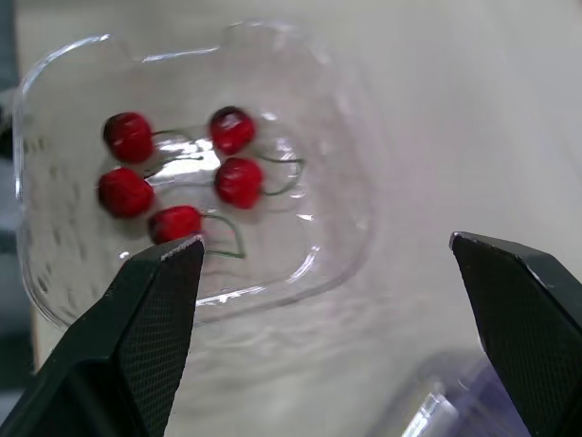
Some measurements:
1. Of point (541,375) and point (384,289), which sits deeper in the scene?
Point (384,289) is the farther one.
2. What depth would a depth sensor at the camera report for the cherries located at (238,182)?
Roughly 23.3 cm from the viewpoint.
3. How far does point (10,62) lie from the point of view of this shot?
Around 25.6 cm.
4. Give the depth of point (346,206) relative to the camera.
It's roughly 25.2 cm from the lens.
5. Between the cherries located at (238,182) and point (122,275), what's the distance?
~16.5 cm
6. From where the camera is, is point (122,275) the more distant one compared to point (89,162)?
no
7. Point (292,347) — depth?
I'd estimate 22.0 cm.
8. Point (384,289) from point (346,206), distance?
The distance is about 6.0 cm.
